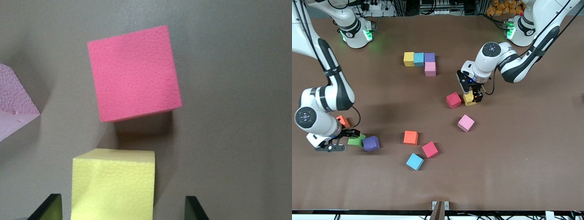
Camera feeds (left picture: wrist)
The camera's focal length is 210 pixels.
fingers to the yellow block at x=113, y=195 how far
~2.1 cm
